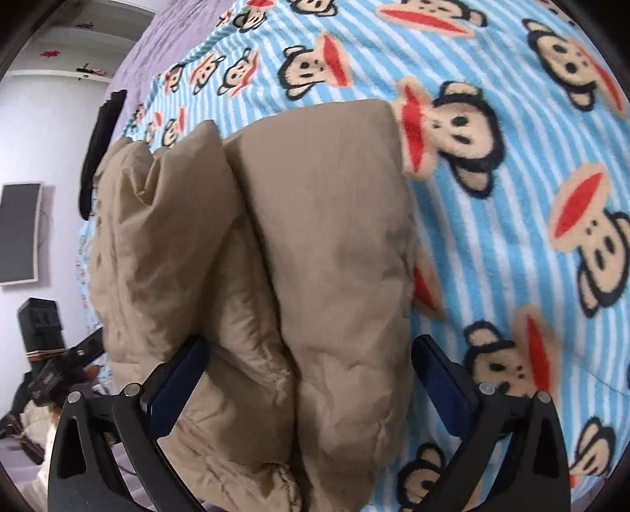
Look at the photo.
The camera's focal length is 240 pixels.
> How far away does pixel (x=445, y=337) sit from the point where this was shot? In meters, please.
0.131 m
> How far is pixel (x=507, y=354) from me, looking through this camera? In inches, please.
4.1 in
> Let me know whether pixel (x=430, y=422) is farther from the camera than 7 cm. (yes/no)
yes
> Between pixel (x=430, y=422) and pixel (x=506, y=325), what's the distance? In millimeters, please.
85 mm
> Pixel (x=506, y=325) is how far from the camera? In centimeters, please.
10.4 cm
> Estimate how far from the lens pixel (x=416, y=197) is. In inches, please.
5.3 in
